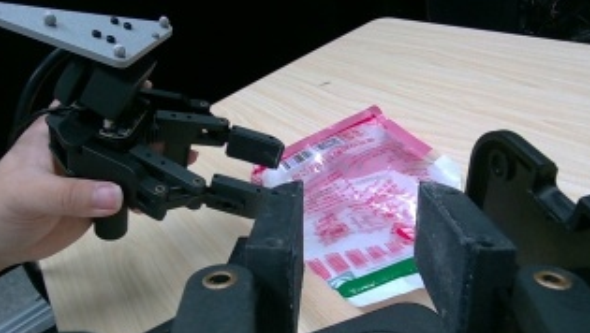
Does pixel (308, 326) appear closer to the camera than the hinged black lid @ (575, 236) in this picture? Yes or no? no
